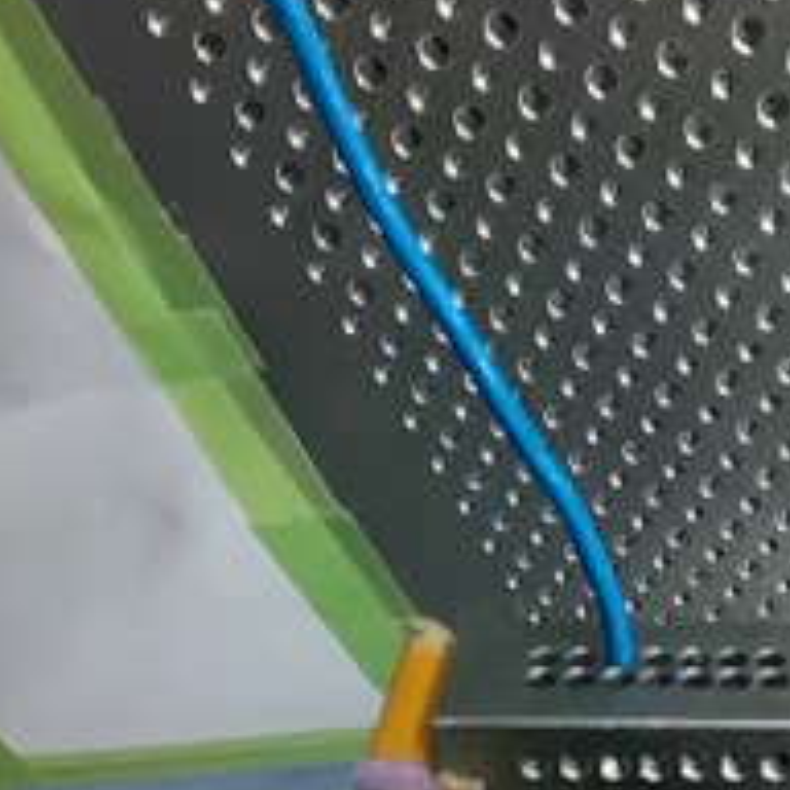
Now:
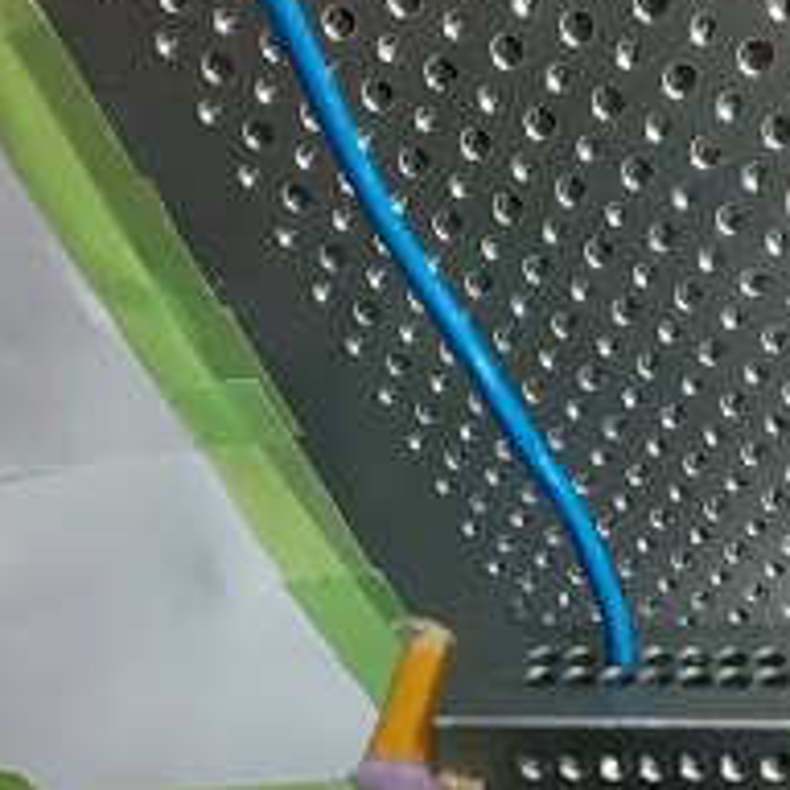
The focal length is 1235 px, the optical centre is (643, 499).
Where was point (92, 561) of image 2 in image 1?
[54, 506]
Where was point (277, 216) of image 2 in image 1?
[232, 135]
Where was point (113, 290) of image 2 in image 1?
[65, 217]
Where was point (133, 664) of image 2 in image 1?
[99, 613]
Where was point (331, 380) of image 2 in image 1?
[292, 311]
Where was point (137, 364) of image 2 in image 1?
[93, 296]
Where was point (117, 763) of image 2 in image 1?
[86, 716]
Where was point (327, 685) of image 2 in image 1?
[297, 631]
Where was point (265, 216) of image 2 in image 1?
[219, 135]
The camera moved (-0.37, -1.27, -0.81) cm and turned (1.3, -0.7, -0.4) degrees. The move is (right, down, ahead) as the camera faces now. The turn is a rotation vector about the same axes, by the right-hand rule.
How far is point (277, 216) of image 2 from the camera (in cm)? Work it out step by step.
Same point in image 1: (232, 135)
Lens distortion: small
Corrected for the turn = (232, 135) rotated by (-1.3, 0.7, 0.4) degrees = (254, 164)
Parallax in y = 164 - 216 = -52 px
Pixels from centre = 164 - 499 = -335 px
Depth = (focal length * move down - pixels from centre * move ahead) / parallax = (1235 * (-1.27) - (-335) * (-0.81)) / (-52) = (-1568.45 - 271.35) / (-52) = -1839.8 / (-52) = 35.4 cm
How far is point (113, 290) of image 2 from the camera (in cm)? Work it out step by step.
Same point in image 1: (65, 217)
Lens distortion: small
Corrected for the turn = (65, 217) rotated by (-1.3, 0.7, 0.4) degrees = (88, 244)
Parallax in y = 244 - 290 = -46 px
Pixels from centre = 244 - 499 = -255 px
Depth = (focal length * move down - pixels from centre * move ahead) / parallax = (1235 * (-1.27) - (-255) * (-0.81)) / (-46) = (-1568.45 - 206.55) / (-46) = -1775 / (-46) = 38.6 cm
